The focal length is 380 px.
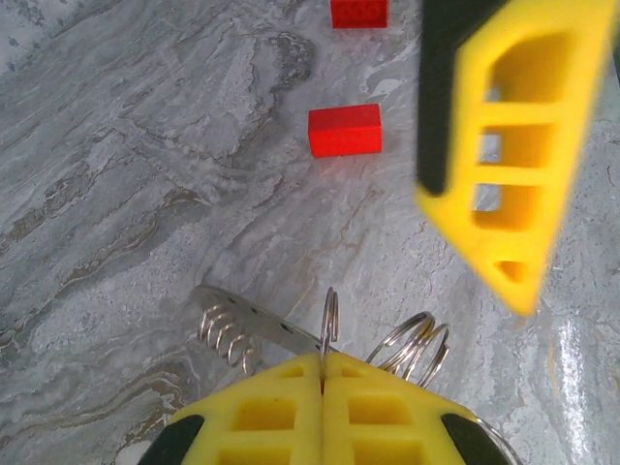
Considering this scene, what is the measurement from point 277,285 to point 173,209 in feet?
0.40

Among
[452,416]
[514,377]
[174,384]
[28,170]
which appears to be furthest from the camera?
[28,170]

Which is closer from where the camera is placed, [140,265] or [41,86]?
[140,265]

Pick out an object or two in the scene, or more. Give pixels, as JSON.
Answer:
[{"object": "keyring", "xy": [329, 321]}]

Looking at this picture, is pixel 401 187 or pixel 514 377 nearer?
pixel 514 377

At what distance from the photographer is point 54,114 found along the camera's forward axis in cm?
43.5

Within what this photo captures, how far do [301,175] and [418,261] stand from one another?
0.405ft

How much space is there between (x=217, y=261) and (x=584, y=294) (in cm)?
24.9

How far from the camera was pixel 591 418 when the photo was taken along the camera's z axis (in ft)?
0.65

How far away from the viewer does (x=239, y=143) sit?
14.10 inches

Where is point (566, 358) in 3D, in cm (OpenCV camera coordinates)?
(14.5, 7.2, 21.6)

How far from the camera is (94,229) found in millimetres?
326

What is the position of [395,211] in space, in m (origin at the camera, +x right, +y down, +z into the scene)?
(0.062, -0.016, 0.289)

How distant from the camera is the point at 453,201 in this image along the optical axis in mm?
70

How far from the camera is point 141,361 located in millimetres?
253

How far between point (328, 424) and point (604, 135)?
0.35 meters

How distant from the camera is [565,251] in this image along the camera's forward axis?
0.825 ft

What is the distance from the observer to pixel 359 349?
23.7 centimetres
